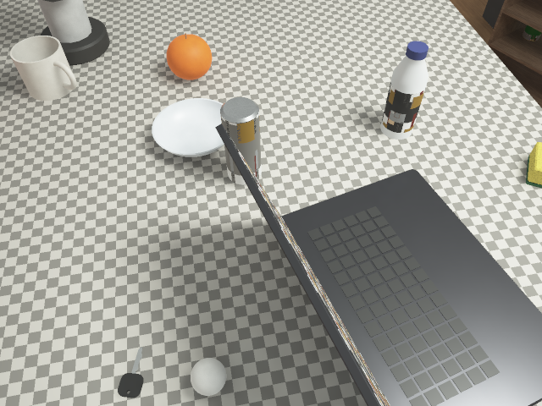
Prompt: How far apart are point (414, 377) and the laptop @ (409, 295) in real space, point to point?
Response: Straight line: 10.3 cm.

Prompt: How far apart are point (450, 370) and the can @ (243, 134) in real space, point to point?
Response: Straight line: 38.7 cm.

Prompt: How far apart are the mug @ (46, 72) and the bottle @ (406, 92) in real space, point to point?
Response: Straight line: 60.9 cm.

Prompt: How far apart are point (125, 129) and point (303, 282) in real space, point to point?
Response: Straight line: 54.4 cm.

